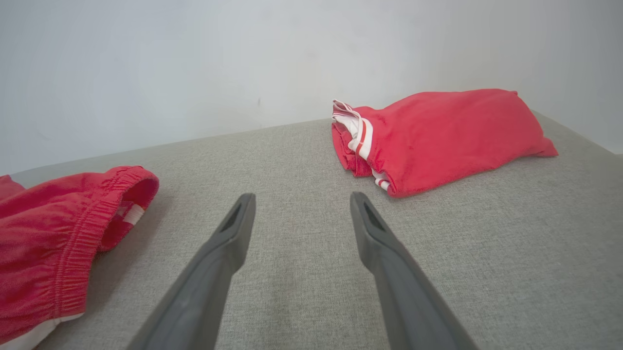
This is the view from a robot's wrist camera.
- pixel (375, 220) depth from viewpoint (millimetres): 92
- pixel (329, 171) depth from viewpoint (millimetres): 244
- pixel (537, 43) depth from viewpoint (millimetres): 436
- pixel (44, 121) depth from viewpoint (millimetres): 518
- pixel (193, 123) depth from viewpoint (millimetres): 527
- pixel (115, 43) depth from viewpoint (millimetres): 436
